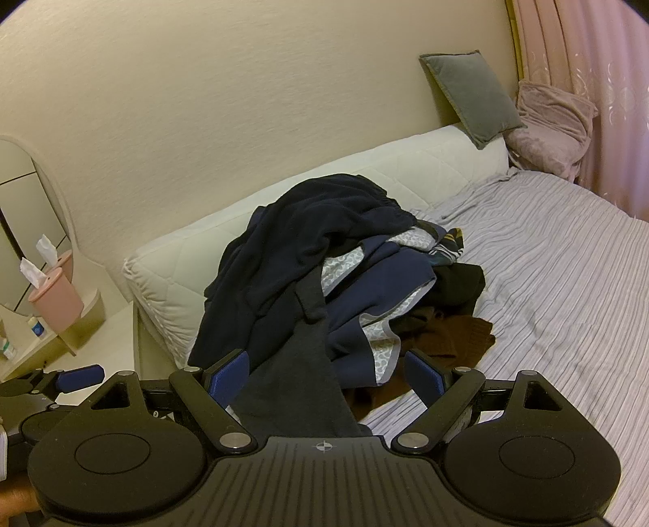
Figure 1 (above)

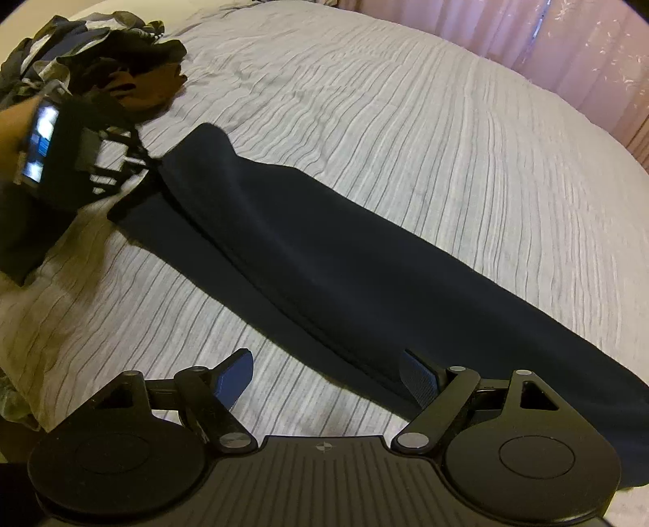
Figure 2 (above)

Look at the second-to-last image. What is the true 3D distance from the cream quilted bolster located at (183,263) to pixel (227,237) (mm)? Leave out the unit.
124
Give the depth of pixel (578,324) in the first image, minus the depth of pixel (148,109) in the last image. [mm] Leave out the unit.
149
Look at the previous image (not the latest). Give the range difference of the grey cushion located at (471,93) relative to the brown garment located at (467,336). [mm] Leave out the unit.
457
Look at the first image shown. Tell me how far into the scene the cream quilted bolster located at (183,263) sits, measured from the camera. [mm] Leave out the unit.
650
